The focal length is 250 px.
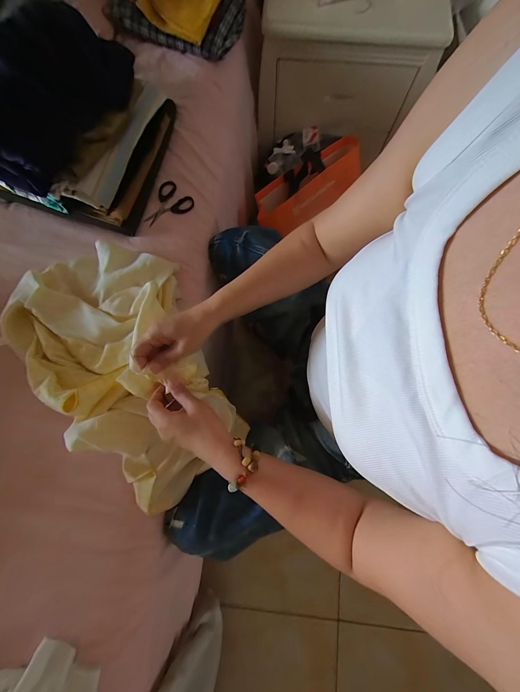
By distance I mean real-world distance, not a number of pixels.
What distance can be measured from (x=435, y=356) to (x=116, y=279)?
441mm

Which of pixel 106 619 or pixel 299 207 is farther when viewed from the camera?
pixel 299 207

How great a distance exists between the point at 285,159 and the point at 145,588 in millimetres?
1036

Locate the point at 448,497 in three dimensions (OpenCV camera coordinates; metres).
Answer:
(0.113, 0.091, 0.152)

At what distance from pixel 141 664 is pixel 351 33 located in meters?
1.512

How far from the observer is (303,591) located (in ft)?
2.213

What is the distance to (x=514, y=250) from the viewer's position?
0.131m

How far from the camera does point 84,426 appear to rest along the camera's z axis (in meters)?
0.339

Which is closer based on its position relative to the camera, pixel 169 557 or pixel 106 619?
pixel 106 619

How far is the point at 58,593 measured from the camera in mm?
336

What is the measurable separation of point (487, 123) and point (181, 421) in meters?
0.346

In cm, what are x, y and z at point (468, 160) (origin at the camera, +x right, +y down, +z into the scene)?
(12.1, -10.7, 14.6)

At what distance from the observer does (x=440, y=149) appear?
0.537ft

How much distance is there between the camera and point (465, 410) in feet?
0.479

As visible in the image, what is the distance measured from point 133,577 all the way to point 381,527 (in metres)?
0.371

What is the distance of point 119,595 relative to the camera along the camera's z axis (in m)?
0.355

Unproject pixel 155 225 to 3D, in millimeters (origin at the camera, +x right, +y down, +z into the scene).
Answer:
(-204, -236, 495)

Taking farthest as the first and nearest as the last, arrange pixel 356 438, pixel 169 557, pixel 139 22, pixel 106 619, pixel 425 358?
pixel 139 22 → pixel 169 557 → pixel 106 619 → pixel 356 438 → pixel 425 358

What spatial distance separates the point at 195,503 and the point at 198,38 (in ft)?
3.091

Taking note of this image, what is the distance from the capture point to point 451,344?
0.158m

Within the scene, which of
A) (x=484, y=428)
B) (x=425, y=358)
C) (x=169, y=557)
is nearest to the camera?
(x=484, y=428)

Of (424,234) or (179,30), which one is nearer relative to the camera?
(424,234)

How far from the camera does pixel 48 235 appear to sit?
45.1cm
